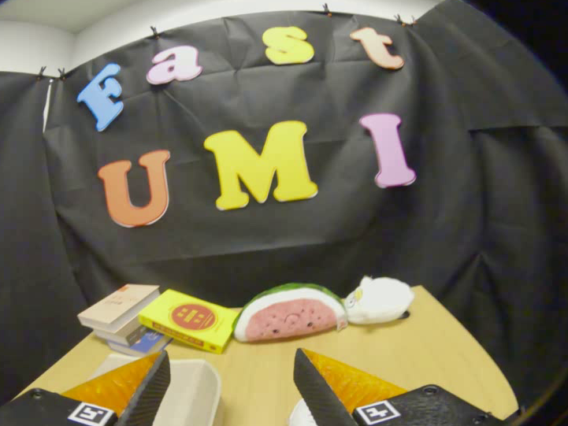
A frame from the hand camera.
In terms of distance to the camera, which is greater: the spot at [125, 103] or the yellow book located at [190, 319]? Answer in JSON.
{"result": "spot at [125, 103]"}

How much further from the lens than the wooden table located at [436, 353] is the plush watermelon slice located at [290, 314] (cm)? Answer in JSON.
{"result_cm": 17.7}

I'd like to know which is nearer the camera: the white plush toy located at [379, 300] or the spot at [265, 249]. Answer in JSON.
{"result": "white plush toy located at [379, 300]"}

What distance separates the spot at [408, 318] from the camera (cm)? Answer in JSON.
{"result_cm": 59.7}

